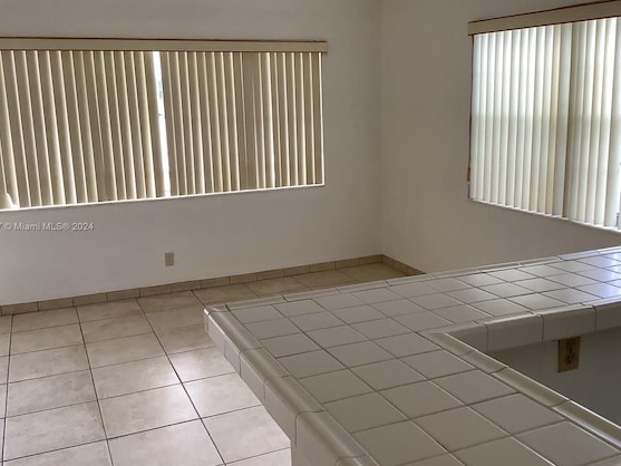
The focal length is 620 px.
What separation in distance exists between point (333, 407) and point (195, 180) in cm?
417

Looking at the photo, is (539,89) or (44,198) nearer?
(539,89)

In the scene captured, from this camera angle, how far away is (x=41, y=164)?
4596 millimetres

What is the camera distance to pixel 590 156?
11.6ft

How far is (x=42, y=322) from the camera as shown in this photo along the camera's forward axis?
451 cm

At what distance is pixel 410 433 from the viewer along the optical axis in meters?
1.01

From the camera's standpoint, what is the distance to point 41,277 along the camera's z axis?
4736 millimetres

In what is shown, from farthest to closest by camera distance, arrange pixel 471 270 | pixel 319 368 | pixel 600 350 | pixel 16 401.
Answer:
1. pixel 16 401
2. pixel 471 270
3. pixel 600 350
4. pixel 319 368

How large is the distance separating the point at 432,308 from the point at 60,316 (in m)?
3.78

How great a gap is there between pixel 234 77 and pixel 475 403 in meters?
4.38

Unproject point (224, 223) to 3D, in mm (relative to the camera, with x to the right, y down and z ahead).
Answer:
(-727, -81, 5266)

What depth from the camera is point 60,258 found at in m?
4.76

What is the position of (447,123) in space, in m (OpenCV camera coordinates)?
(1.05, -0.84, 4.77)

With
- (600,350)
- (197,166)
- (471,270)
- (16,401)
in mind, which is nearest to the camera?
(600,350)

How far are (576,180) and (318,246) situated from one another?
2551 mm

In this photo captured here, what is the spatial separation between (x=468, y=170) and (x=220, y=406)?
2.53 m

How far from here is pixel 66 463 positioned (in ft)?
9.02

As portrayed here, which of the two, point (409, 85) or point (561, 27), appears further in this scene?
point (409, 85)

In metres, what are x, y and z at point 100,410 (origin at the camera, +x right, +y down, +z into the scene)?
(-1.08, 0.92, 3.21)

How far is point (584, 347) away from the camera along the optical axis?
61.3 inches

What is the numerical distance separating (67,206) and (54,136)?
53 cm

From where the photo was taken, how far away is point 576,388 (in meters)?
1.57

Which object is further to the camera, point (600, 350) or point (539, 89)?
point (539, 89)
